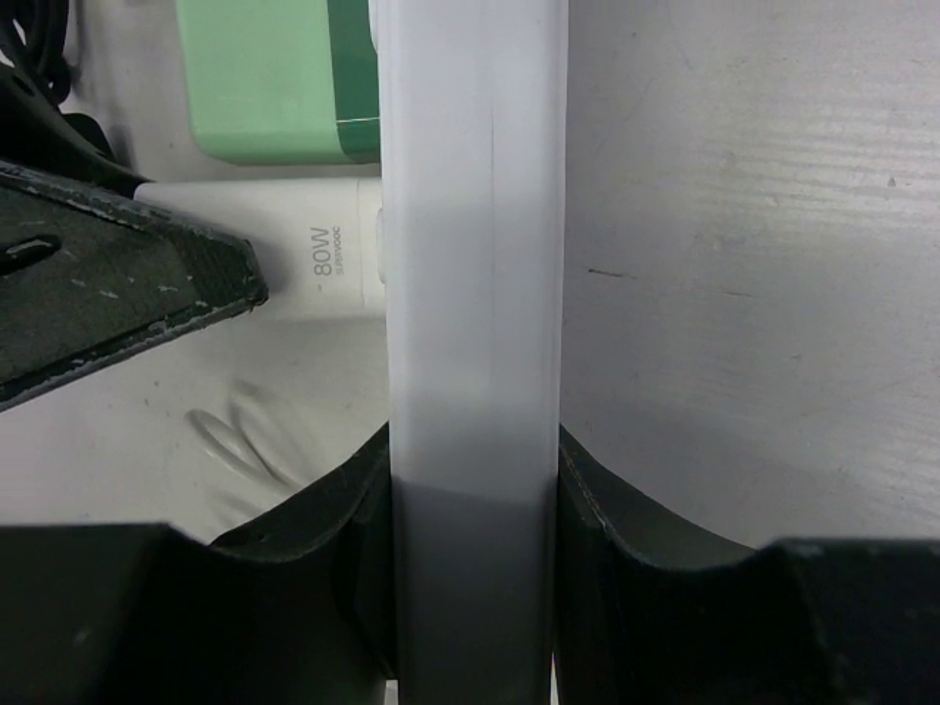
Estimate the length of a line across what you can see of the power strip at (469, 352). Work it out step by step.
Physical span: about 2.9 cm
Opposite edges: (388, 352), (558, 352)
Span in pixels = 558 - 388 = 170 px
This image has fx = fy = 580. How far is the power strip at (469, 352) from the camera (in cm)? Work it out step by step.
Depth = focal length * physical span / span in pixels = 580 * 2.9 / 170 = 9.9 cm
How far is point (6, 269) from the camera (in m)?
0.10
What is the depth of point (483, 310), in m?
0.10
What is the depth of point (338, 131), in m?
0.12
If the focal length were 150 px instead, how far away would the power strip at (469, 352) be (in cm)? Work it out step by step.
Depth = focal length * physical span / span in pixels = 150 * 2.9 / 170 = 2.6 cm
